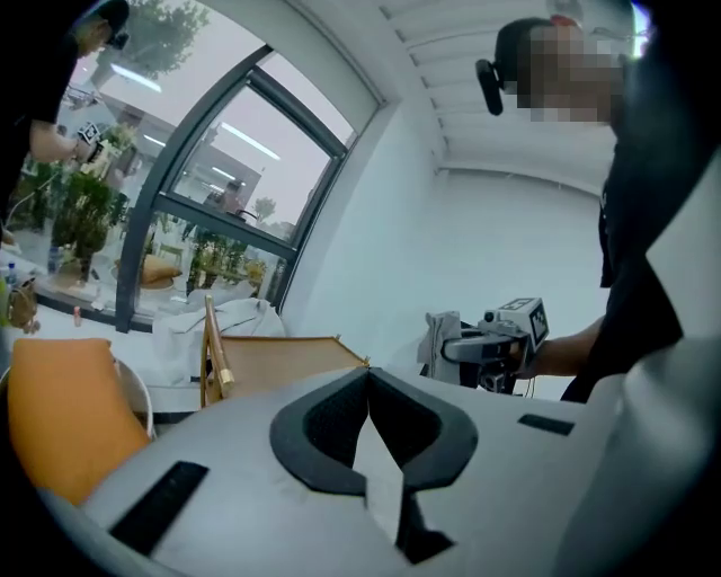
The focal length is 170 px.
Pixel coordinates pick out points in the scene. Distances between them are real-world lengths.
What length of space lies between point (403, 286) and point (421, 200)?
0.944 m

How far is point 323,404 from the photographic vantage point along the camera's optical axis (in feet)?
0.216

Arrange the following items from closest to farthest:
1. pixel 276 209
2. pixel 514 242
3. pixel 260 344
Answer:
pixel 260 344 → pixel 276 209 → pixel 514 242

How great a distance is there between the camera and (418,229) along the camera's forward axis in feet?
5.732

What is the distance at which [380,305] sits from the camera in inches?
62.69

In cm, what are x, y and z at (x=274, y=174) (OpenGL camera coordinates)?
(-53.1, 67.7, -84.9)

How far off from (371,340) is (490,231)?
5.282ft

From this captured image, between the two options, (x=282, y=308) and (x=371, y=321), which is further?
(x=371, y=321)

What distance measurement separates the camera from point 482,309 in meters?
1.327

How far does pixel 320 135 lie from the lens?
89.8cm

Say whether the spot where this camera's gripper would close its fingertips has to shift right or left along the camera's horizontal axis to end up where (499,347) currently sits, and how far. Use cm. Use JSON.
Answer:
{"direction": "right", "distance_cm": 17.4}

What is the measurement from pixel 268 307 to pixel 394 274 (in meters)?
1.146

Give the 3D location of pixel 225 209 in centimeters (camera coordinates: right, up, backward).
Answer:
(-74.0, 41.8, -72.8)

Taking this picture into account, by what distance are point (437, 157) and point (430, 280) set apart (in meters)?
1.432

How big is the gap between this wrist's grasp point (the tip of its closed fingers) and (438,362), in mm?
138

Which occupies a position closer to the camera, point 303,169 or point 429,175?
point 303,169

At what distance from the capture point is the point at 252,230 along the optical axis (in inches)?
33.11

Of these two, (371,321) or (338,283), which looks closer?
(338,283)

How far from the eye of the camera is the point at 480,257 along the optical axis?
4.613 feet

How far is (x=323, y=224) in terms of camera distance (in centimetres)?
103.2

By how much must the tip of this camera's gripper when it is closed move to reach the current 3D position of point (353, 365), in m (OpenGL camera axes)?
(-0.052, -0.329, -0.660)

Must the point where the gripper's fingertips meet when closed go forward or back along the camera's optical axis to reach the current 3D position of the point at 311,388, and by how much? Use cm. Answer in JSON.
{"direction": "back", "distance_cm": 3.3}

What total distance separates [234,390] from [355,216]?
103.7 cm

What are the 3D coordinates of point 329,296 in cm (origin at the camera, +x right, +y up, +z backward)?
(-21.1, -7.0, -107.6)

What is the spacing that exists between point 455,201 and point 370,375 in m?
2.071

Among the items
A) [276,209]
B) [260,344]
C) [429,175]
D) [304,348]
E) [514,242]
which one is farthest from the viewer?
[429,175]

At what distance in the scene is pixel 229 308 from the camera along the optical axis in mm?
824
